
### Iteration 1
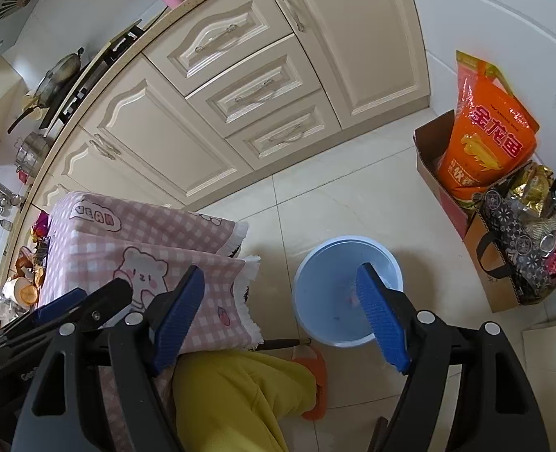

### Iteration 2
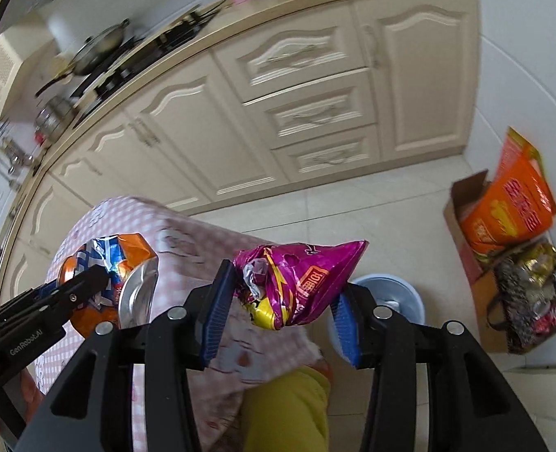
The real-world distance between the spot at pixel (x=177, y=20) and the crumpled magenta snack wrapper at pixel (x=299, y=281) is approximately ninety-two centimetres.
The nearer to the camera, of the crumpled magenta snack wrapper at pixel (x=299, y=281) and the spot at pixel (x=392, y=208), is the crumpled magenta snack wrapper at pixel (x=299, y=281).
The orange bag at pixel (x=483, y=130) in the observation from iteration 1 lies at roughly forty-three centimetres from the camera.
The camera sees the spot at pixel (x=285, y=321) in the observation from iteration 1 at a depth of eighty-one centimetres.
